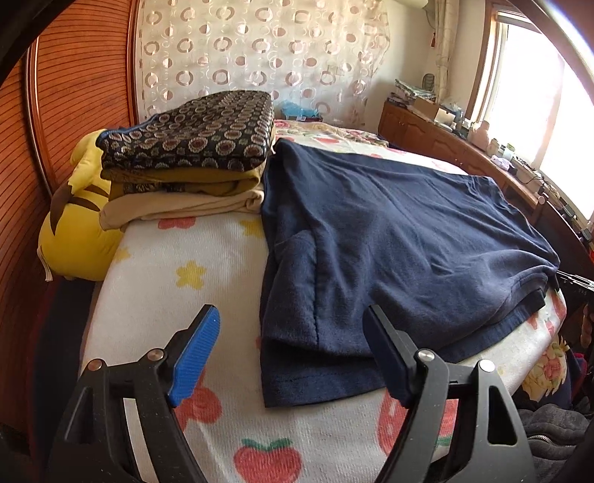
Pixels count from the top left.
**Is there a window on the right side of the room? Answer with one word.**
Yes

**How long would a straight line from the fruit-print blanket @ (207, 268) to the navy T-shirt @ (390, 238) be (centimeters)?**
roughly 14.9 centimetres

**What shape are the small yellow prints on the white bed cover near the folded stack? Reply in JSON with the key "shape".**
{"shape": "flower"}

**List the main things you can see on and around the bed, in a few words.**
Navy cloth, folded fabrics, yellow plush, fruit-print cover, curtain, wooden cabinet

